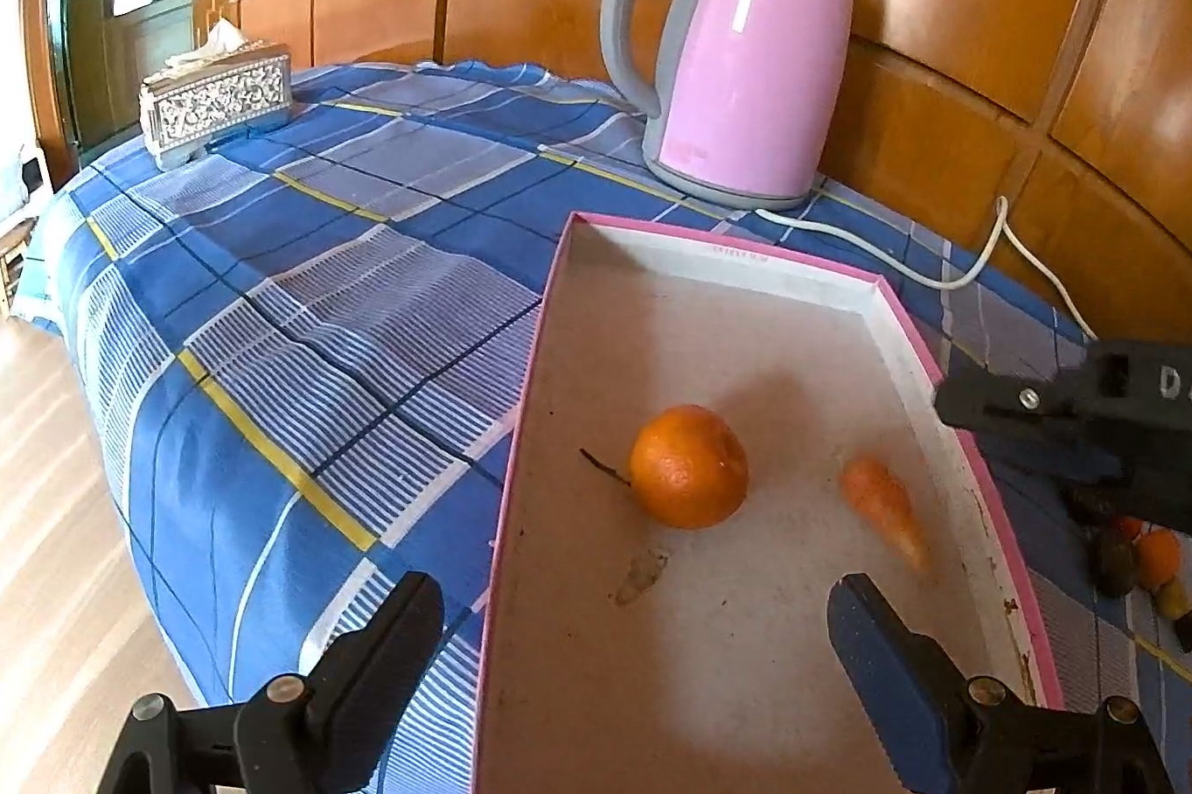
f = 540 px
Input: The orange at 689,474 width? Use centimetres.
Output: 3.7 cm
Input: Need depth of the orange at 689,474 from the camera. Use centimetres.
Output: 16.0 cm
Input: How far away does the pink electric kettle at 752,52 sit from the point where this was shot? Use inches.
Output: 11.6 in
